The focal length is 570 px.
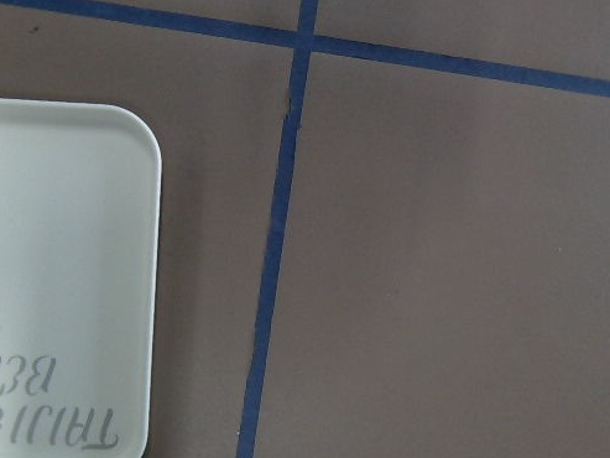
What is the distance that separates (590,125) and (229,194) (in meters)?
0.23

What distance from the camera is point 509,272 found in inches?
14.27

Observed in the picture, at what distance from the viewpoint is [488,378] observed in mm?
361

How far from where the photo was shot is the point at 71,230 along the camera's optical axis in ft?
1.12

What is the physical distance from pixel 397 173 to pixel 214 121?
0.384ft

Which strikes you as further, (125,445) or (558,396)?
(558,396)

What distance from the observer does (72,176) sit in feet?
1.12

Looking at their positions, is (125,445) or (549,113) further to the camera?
(549,113)

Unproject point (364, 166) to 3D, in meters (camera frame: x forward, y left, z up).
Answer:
(0.356, -0.037, 0.039)

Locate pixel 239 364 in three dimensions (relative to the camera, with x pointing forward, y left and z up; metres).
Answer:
(0.349, 0.040, -0.083)

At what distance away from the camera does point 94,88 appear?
0.34 metres

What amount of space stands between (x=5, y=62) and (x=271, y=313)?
0.719 feet

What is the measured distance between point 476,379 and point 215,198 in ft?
0.65

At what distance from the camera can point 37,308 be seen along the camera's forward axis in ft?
1.11

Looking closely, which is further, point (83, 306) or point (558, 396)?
point (558, 396)

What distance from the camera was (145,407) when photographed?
342mm

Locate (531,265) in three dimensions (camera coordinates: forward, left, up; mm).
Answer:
(363, -143, -23)

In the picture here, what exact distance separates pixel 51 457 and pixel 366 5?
33.6cm

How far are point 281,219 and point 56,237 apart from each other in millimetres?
135

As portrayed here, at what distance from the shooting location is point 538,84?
0.36m

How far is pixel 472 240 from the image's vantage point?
361mm
